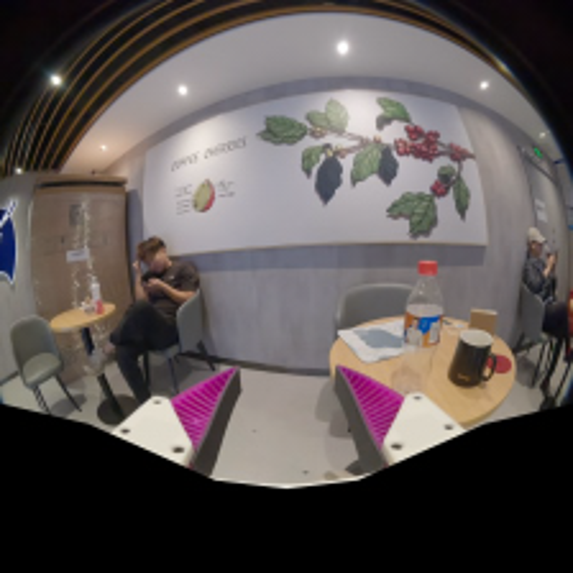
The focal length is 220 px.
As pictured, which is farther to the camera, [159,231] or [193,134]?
[159,231]

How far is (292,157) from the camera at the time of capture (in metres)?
1.383

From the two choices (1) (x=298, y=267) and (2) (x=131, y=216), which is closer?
(1) (x=298, y=267)

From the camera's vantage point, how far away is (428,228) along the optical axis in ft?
4.125

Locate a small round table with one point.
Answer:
(83, 318)

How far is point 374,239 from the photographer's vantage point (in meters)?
1.374

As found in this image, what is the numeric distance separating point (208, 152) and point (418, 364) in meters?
1.928

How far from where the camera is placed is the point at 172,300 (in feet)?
4.990

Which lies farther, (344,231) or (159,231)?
(159,231)

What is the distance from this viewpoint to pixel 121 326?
96.0cm

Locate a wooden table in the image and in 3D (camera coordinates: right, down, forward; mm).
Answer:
(446, 400), at (301, 216, 294)

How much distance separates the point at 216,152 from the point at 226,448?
2086 millimetres

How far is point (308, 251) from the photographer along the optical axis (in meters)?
1.538

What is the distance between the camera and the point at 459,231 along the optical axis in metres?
1.190

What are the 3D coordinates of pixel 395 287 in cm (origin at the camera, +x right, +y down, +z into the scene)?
(67.4, 1.4, 128.0)

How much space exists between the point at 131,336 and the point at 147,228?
4.216ft

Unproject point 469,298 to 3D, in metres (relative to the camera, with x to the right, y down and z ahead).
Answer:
(1.402, 0.097, 1.279)

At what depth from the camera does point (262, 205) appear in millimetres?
1515

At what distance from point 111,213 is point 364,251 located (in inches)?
91.49
